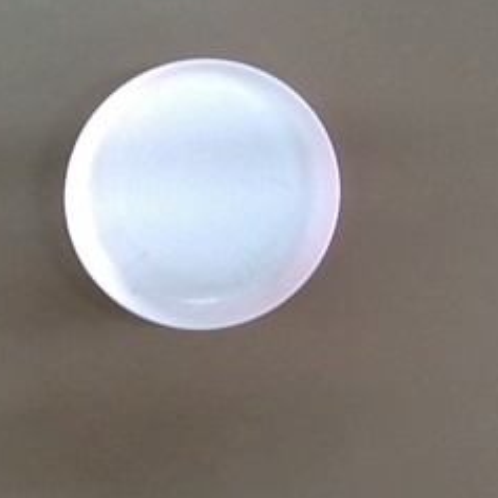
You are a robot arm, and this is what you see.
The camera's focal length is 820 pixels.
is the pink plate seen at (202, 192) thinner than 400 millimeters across yes
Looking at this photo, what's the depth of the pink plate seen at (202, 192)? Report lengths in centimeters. I'd estimate 56.1 centimeters.
